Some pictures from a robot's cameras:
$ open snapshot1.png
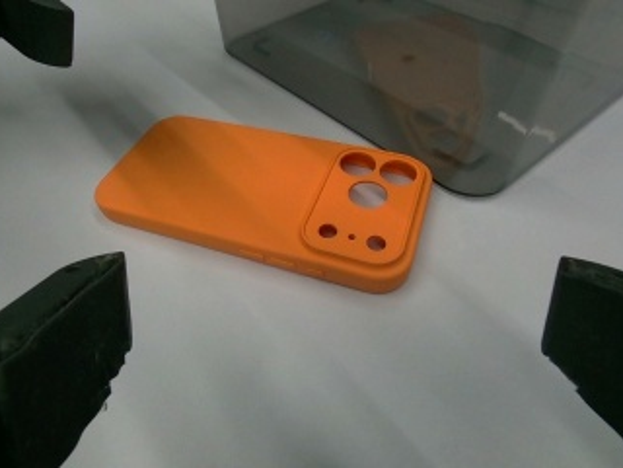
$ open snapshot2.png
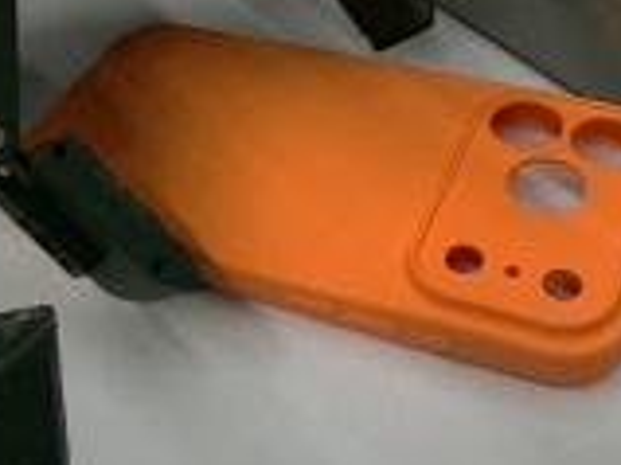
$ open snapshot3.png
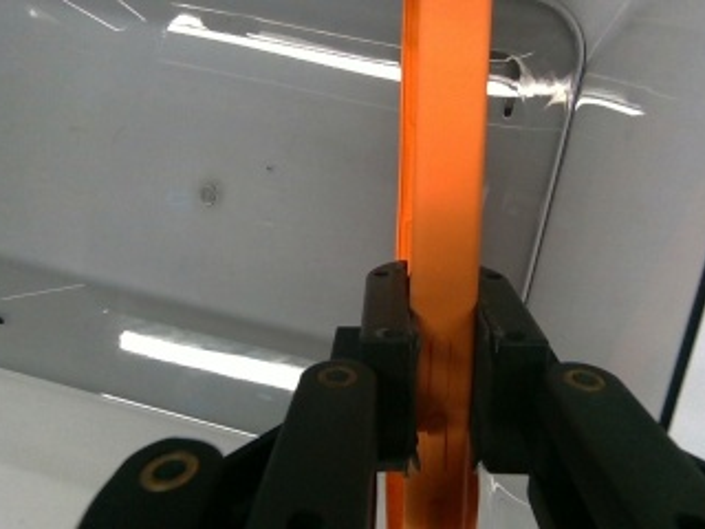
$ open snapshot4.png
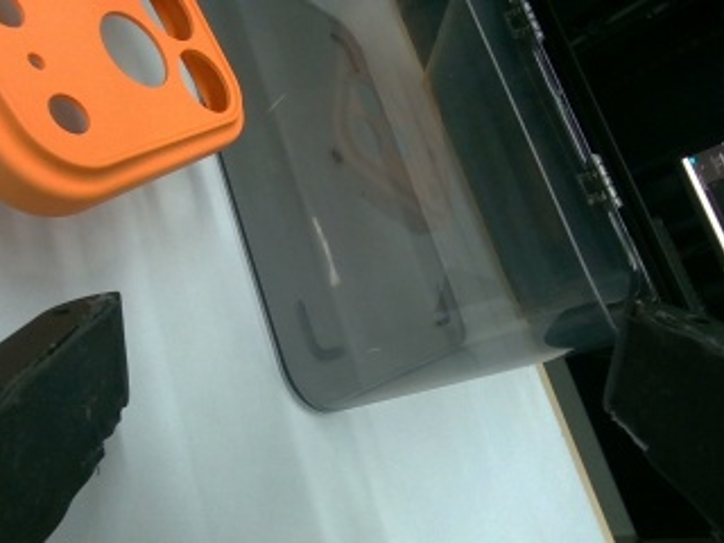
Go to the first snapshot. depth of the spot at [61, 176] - 225 mm.
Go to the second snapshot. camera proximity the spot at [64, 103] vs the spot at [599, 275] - The spot at [599, 275].
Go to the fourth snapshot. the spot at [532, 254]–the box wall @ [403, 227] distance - 35 mm.
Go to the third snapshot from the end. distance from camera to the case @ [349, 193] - 190 mm.
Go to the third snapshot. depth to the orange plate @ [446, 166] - 76 mm.
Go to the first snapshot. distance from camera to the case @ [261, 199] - 190 mm.
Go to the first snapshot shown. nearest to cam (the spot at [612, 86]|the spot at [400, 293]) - The spot at [400, 293].
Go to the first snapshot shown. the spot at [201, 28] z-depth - 336 mm.
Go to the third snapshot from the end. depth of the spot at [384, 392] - 168 mm.
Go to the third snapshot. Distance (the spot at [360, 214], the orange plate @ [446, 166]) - 87 mm.
